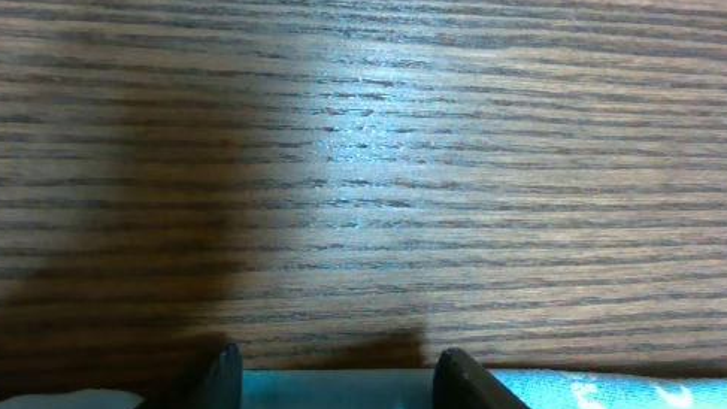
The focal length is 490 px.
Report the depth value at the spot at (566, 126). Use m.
about 0.110 m
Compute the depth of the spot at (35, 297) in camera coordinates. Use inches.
about 3.5 in
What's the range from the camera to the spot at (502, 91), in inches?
about 4.1 in
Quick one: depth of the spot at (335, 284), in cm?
about 10.2 cm
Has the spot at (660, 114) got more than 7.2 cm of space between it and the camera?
yes
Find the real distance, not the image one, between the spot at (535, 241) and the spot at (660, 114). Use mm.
about 42 mm
